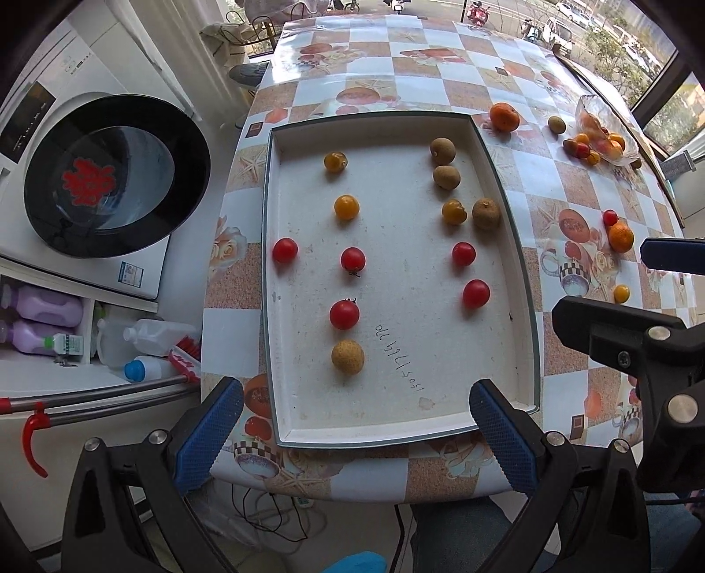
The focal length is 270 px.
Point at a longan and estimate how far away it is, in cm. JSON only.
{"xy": [347, 357], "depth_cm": 19.4}
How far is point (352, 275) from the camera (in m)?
0.227
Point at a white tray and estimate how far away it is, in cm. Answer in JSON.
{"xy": [502, 213], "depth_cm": 20.6}
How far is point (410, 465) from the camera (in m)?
0.199
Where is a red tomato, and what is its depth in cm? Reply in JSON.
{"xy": [344, 314], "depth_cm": 20.4}
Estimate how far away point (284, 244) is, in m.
0.220
